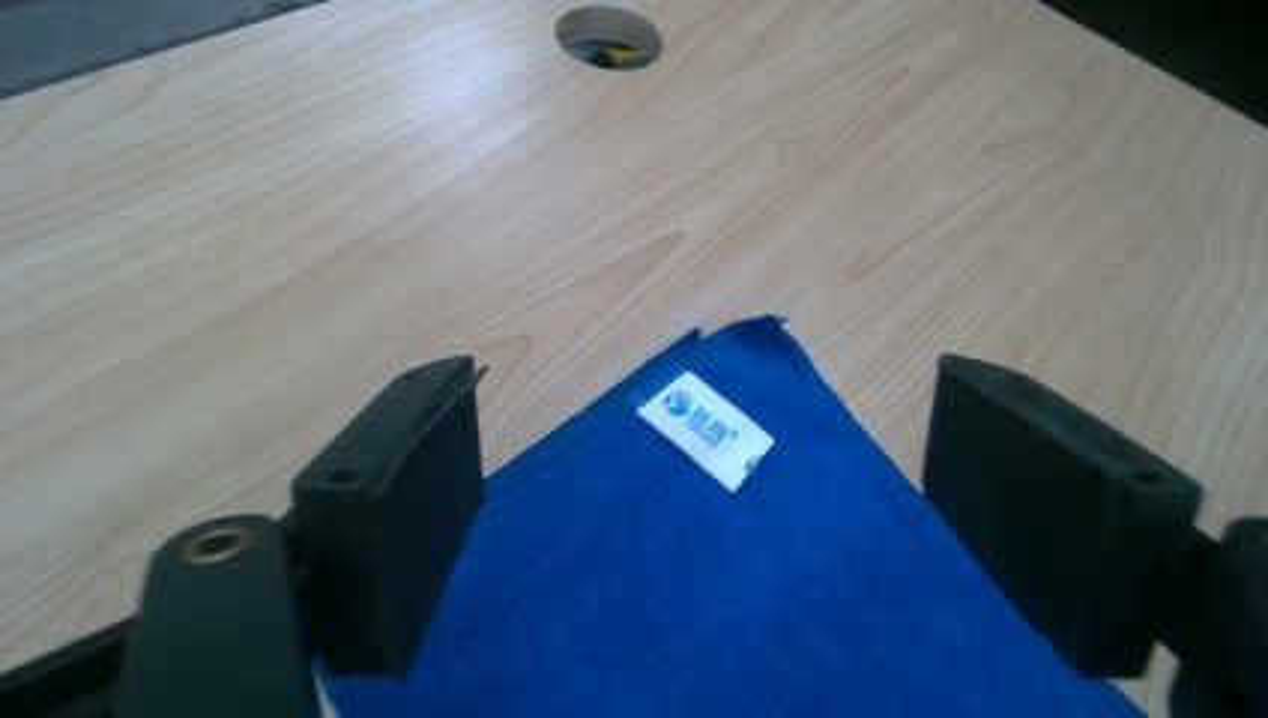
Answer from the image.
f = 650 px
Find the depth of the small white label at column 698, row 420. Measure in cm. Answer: Approximately 19.3 centimeters
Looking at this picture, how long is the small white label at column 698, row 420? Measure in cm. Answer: Approximately 3.5 centimeters
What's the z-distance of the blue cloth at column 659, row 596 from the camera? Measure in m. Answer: Approximately 0.166 meters
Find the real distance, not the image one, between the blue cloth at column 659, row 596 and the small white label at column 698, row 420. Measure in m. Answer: Approximately 0.052 meters
